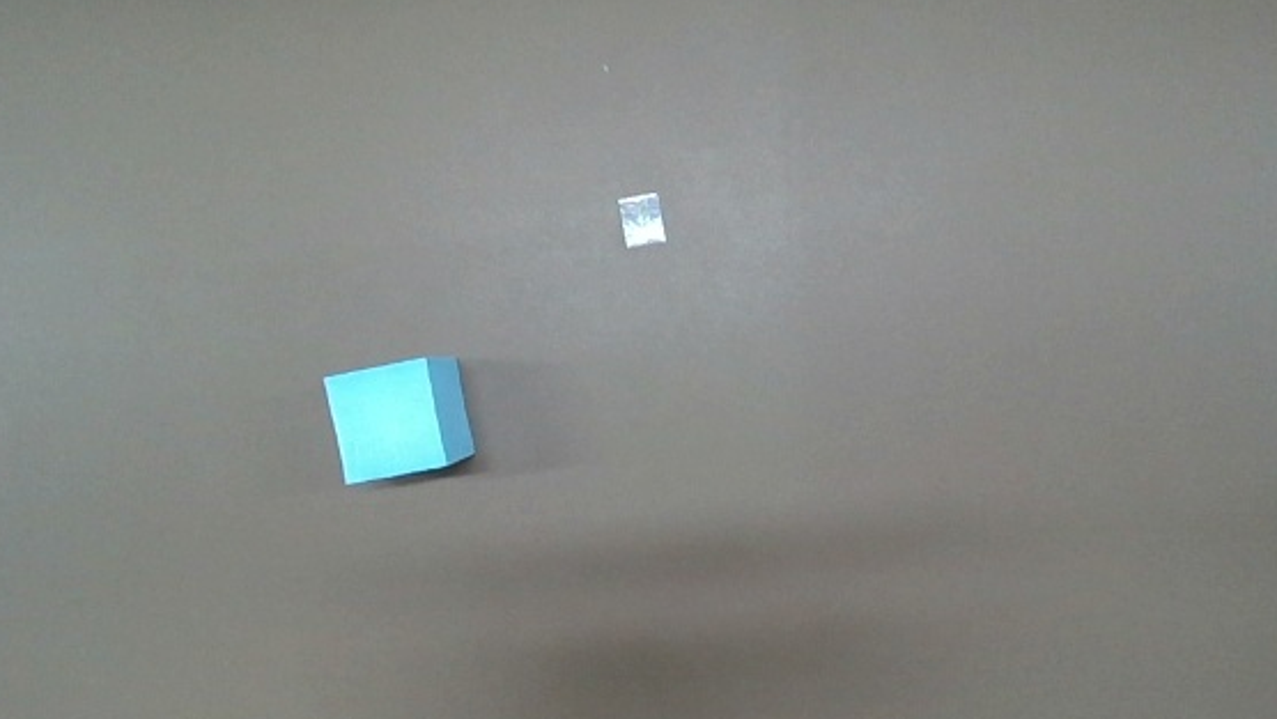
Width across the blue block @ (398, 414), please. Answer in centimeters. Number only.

7.4

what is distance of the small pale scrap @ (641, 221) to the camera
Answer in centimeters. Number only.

54.4

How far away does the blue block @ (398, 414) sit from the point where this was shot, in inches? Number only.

19.7

